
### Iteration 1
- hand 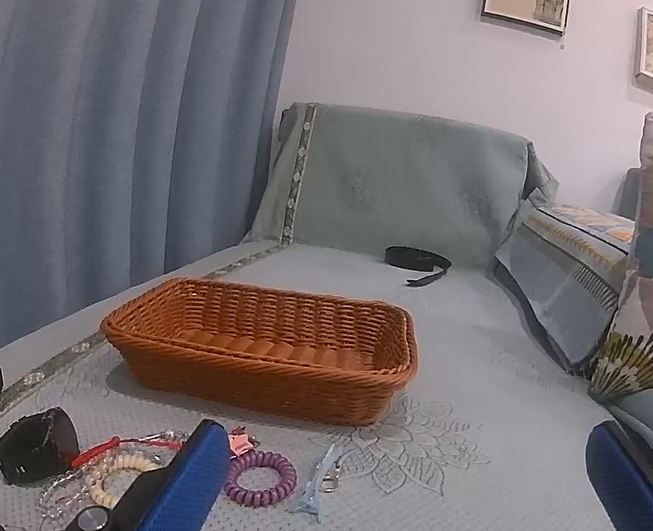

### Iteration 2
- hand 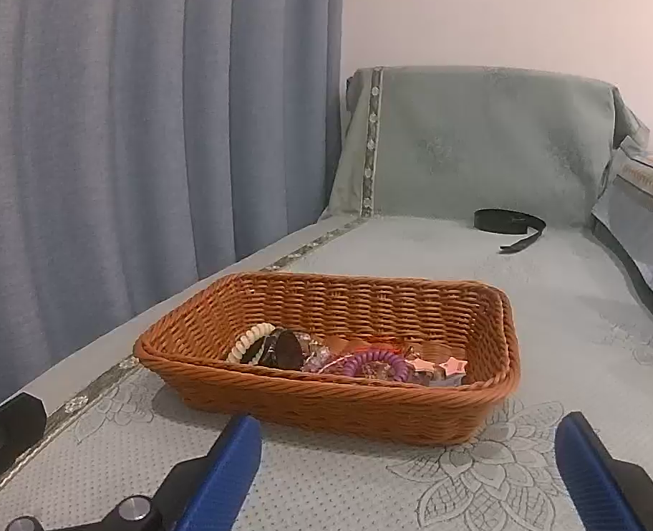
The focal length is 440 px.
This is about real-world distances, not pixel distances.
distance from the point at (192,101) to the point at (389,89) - 26 inches
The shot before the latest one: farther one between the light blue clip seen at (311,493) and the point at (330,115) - The point at (330,115)
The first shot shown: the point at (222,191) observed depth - 48 inches
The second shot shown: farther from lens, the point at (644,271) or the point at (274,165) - The point at (274,165)
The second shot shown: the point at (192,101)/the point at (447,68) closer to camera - The point at (192,101)
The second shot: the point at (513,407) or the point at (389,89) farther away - The point at (389,89)
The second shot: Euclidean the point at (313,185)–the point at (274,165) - 10 inches
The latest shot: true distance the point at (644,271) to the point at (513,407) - 18 inches
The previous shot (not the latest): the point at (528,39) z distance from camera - 50 inches
